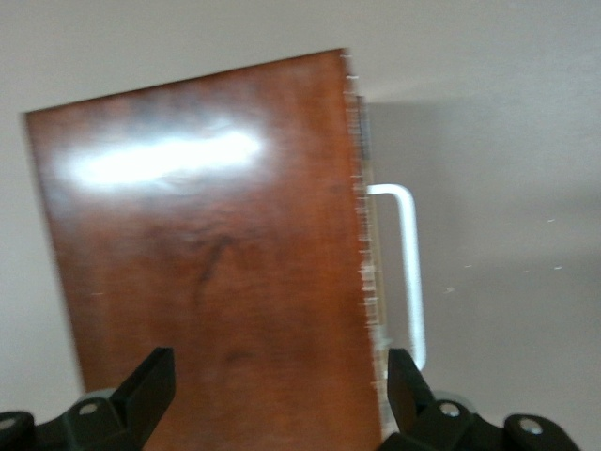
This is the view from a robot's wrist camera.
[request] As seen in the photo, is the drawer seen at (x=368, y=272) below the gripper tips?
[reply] No.
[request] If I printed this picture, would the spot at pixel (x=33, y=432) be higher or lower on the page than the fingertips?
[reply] The spot at pixel (x=33, y=432) is lower in the picture.
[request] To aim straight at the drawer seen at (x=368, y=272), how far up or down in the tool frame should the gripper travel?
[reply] I'd say 25 millimeters up.
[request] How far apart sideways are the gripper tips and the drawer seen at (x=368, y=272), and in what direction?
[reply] Should be 54 millimeters right.
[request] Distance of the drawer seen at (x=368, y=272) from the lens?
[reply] The camera is 248 millimeters from the drawer seen at (x=368, y=272).
